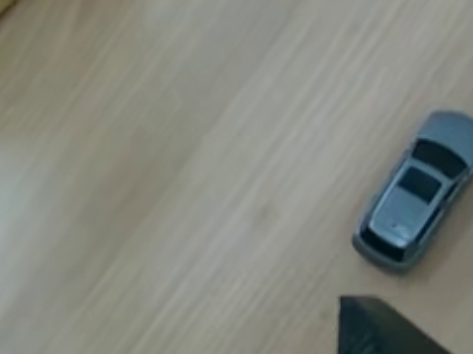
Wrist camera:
the car size along longest axis:
6.8 cm
required jaw opening for the car:
2.5 cm
the car z-depth:
27.9 cm
